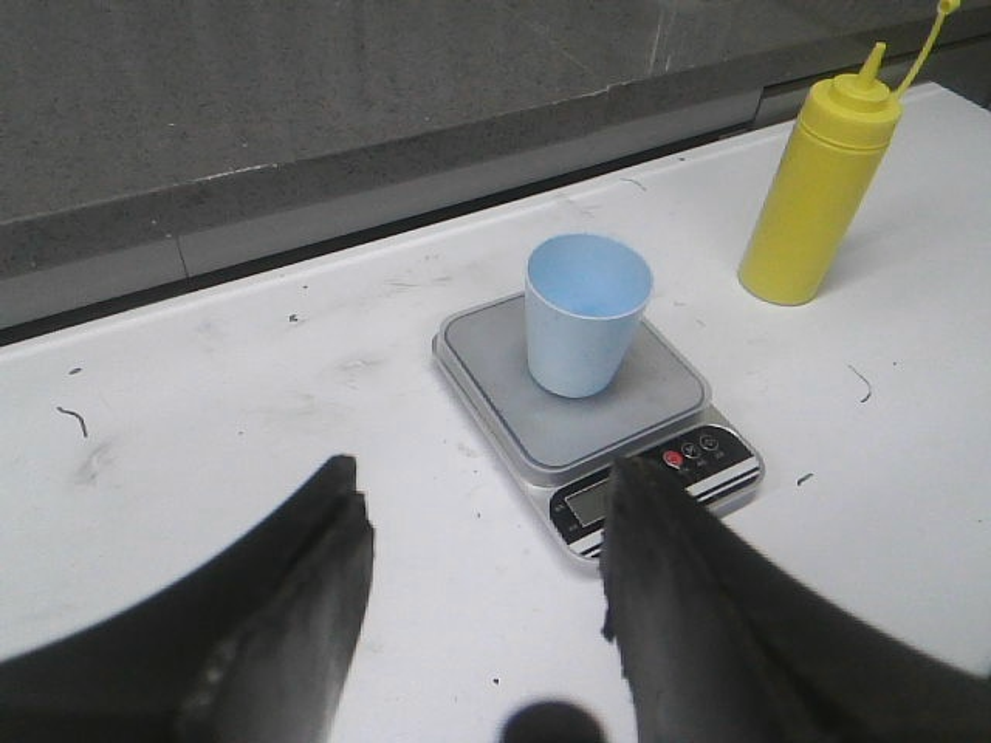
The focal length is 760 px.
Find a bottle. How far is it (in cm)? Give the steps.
Location: (852, 112)
Endpoints: (798, 119), (880, 159)
Size in pixels = √((880 - 798)² + (159 - 119)²) = 91 px
Real size ≈ 6.1 cm
Distance = focal length × real size / size in pixels = 760 × 6.1 / 91 = 50.9 cm
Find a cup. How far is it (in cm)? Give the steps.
Location: (590, 285)
Endpoints: (588, 234), (588, 395)
Size in pixels = 395 - 234 = 161 px
Real size ≈ 9.8 cm
Distance = focal length × real size / size in pixels = 760 × 9.8 / 161 = 46.3 cm
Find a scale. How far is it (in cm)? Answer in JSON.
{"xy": [559, 445], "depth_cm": 45.2}
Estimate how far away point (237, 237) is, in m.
0.58
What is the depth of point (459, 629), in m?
0.41
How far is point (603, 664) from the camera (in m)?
0.40
